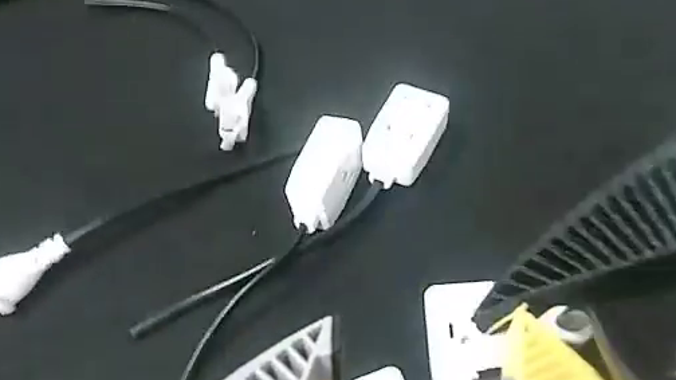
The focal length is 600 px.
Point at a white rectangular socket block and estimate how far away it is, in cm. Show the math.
Location: (407, 129)
Endpoints: (379, 181), (426, 92)
Span in the image = √((426 − 379)² + (181 − 92)²) = 101 px
Real span ≈ 5.3 cm
Depth = focal length × real span ÷ span in the image = 600 × 5.3 ÷ 101 = 31.5 cm
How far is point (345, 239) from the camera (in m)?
0.312
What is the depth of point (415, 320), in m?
0.278
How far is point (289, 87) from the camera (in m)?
0.370
